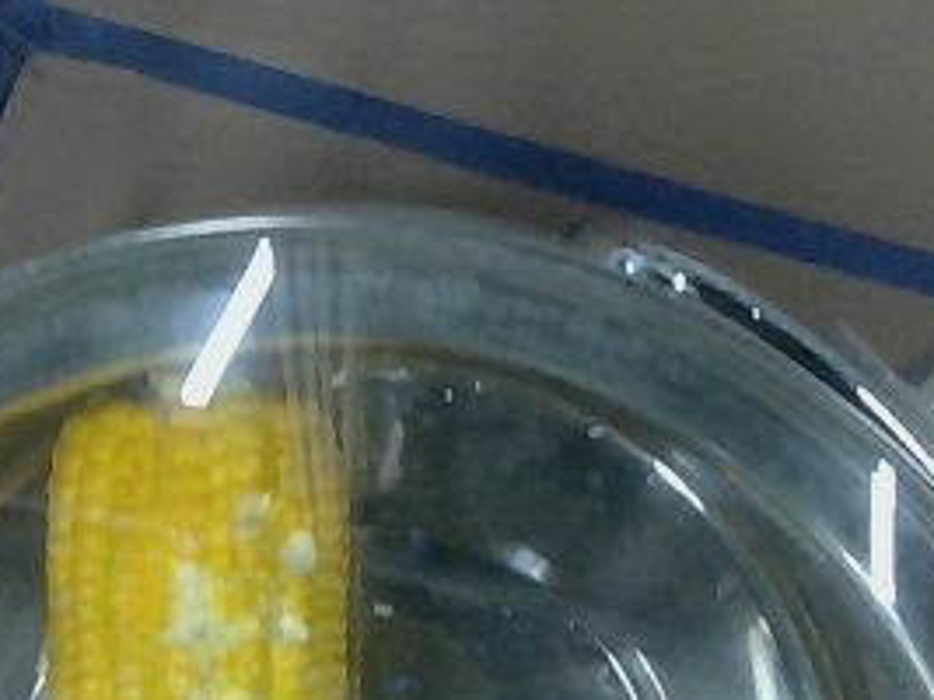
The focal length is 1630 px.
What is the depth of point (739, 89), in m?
0.362
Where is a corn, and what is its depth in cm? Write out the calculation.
Position in the image: (197, 523)
Edges: (50, 659), (348, 659)
Size in pixels = 348 - 50 = 298 px
Real size ≈ 4.6 cm
Distance = focal length · real size / size in pixels = 1630 · 4.6 / 298 = 25.2 cm
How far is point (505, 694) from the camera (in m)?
0.320
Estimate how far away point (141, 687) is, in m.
0.248
